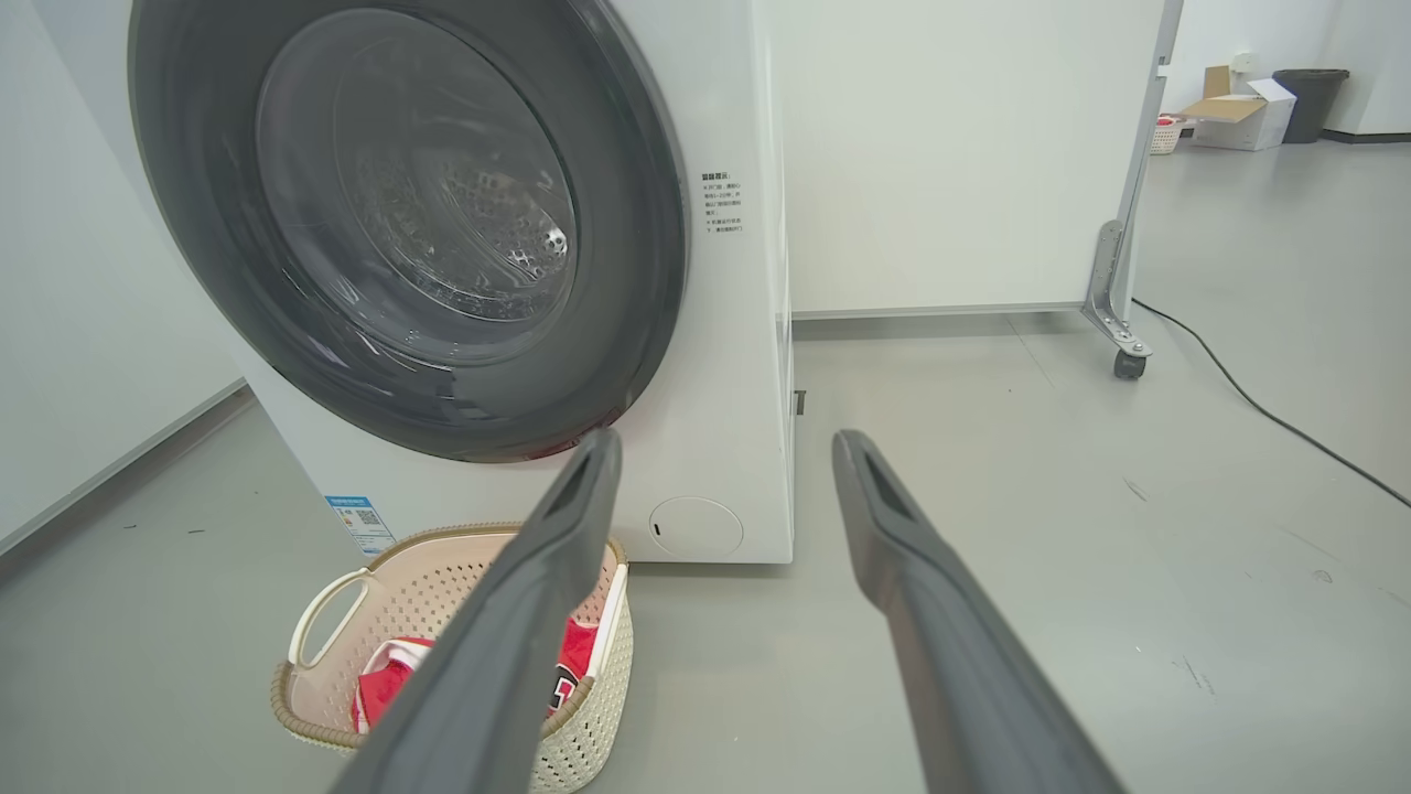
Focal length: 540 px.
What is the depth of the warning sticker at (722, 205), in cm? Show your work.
Real size ≈ 4.3 cm
Opposite edges: (719, 171), (725, 232)
Size in pixels = sqrt((725 - 719)^2 + (232 - 171)^2) = 61 px
Distance from the camera = focal length * real size / size in pixels = 540 * 4.3 / 61 = 38.1 cm
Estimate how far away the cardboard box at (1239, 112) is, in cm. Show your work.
Real size ≈ 35.3 cm
Opposite edges: (1198, 101), (1286, 126)
Size in pixels = sqrt((1286 - 1198)^2 + (126 - 101)^2) = 91 px
Distance from the camera = focal length * real size / size in pixels = 540 * 35.3 / 91 = 209.5 cm
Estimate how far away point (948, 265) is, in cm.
98.7
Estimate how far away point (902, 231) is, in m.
0.966
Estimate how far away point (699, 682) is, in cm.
53.0
